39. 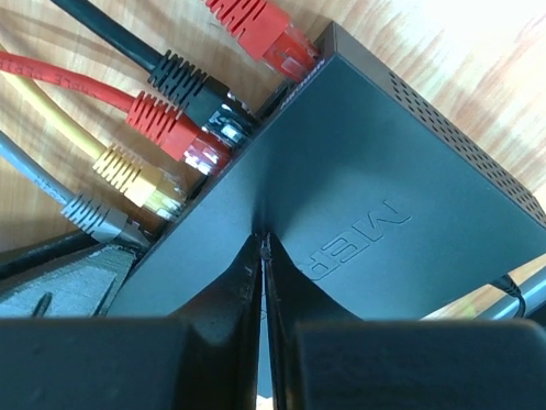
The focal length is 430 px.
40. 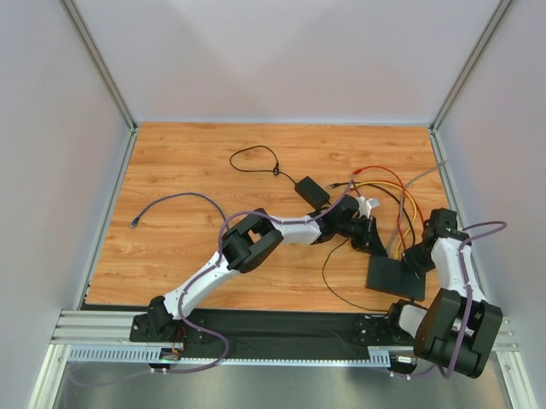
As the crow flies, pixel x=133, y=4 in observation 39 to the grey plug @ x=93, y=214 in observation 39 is 3.1 inches.
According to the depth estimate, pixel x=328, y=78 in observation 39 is 4.2 inches from the camera.
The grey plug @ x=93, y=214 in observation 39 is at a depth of 6.4 inches.
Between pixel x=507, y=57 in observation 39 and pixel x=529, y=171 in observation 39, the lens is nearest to pixel x=507, y=57 in observation 39.
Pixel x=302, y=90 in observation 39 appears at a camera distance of 4.4 inches.
